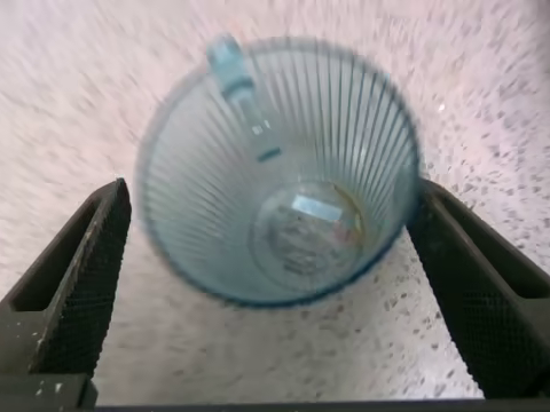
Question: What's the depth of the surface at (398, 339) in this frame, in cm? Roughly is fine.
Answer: 19 centimeters

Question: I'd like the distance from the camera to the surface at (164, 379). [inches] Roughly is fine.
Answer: 8 inches

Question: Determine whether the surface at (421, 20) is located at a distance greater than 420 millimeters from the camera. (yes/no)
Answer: no

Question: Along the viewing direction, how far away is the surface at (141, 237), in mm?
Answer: 233 millimeters

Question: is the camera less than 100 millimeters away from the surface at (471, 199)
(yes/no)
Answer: no

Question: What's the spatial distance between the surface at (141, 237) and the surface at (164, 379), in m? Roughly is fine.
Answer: 0.09 meters

